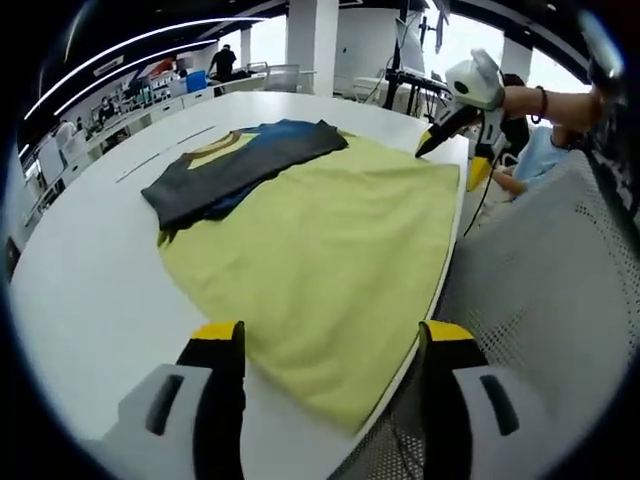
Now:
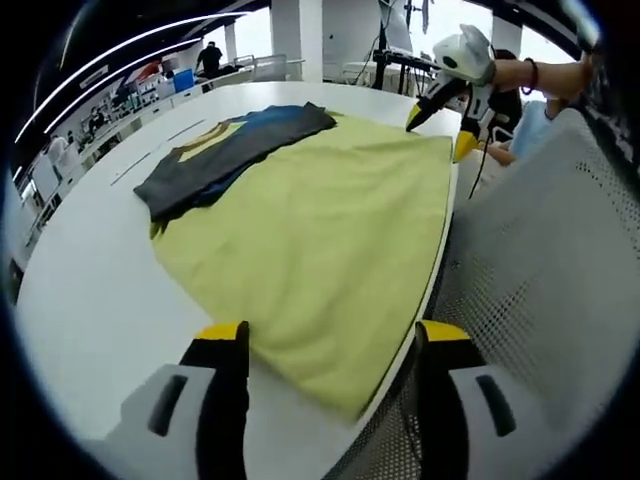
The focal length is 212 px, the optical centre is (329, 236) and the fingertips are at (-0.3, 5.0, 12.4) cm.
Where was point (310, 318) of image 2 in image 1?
[316, 340]
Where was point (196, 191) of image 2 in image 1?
[206, 204]
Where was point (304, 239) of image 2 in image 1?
[313, 262]
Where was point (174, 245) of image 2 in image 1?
[182, 256]
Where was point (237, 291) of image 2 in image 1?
[246, 308]
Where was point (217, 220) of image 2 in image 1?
[227, 235]
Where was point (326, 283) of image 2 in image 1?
[333, 307]
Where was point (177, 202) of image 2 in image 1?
[186, 213]
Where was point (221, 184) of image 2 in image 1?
[232, 199]
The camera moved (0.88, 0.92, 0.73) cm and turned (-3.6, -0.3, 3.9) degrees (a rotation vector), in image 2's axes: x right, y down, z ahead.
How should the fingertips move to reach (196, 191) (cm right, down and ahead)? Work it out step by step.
Match in image 1: (206, 204)
Lens distortion: too large to triangulate
Depth by eye ≈ 19.6 cm
Right of the camera ≈ -14.6 cm
Down from the camera ≈ -5.0 cm
From the fingertips = (right, down, depth) - fingertips = (-14.6, -5.0, 19.6) - (-0.3, 5.0, 12.4) = (-14.3, -10.0, 7.2) cm
Between the fingers? no
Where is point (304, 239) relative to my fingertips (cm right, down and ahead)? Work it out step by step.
Match in image 1: (313, 262)
Lens distortion: small
Corrected for the turn = (313, 262) rotated by (3.6, 0.3, -3.9) degrees = (316, 250)
Parallax in x = 316 - 304 = 12 px
Pixels from centre = 316 - 329 = -13 px
Depth = (focal length × move right - pixels from centre × move ahead) / parallax = (212 × 0.88 - (-13) × 0.73) / 12 = (186.56 - (-9.49)) / 12 = 196.05 / 12 = 16.3 cm
Right of the camera = (x - centre x) × depth / focal length = (304 - 329) × 16.3 / 212 = -1.9 cm
Down from the camera = (y - centre y) × depth / focal length = (239 - 236) × 16.3 / 212 = 0.2 cm
From the fingertips = (right, down, depth) - fingertips = (-1.9, 0.2, 16.3) - (-0.3, 5.0, 12.4) = (-1.6, -4.8, 3.9) cm
Between the fingers? no
